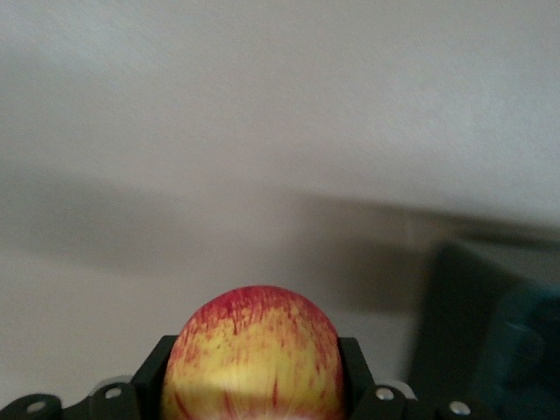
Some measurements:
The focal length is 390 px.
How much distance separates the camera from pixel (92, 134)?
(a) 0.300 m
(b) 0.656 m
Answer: a
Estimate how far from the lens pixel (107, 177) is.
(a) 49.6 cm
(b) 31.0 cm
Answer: b
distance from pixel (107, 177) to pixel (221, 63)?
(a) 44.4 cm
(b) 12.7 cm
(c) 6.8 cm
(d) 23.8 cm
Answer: b
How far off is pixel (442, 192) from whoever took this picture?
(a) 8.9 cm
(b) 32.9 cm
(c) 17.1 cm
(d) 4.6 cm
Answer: b
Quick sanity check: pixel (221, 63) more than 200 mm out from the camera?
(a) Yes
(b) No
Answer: a
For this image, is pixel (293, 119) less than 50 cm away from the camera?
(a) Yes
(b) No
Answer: a
